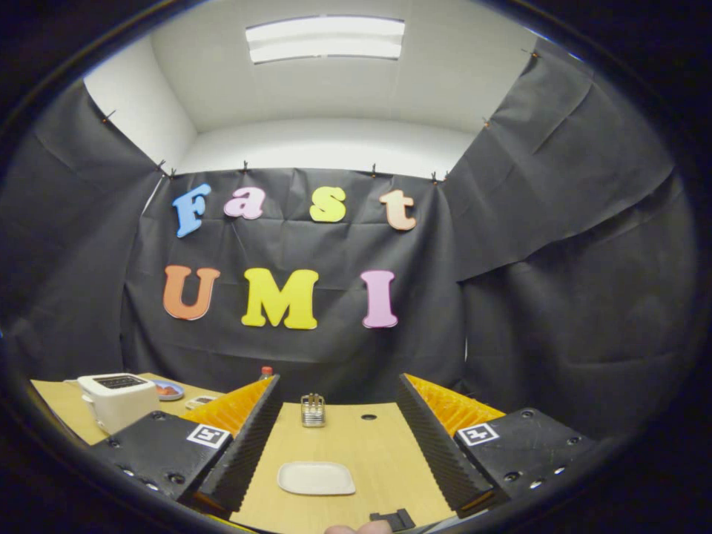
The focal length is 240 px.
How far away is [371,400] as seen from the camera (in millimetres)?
962

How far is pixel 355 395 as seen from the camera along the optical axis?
0.959 m

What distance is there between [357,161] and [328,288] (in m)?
1.042

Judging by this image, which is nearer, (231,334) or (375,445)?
(375,445)

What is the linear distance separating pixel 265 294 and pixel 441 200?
3.719 ft

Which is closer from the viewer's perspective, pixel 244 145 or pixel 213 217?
pixel 213 217

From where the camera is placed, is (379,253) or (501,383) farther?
(379,253)

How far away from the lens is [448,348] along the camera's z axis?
1.018m

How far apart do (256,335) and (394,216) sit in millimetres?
981

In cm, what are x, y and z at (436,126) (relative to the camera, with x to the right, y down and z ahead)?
(85.0, -167.0, 195.3)

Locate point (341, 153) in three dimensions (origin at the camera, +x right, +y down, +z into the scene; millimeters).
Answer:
(-101, -985, 1624)

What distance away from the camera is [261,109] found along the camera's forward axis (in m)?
1.695

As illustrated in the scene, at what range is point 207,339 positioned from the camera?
0.916m

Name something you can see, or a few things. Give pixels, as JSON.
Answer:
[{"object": "bench", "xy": [384, 452]}]

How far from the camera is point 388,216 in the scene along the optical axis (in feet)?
4.133

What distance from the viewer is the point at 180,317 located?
0.916m

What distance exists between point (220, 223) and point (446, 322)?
1300 mm

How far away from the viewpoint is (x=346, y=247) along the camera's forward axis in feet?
3.940
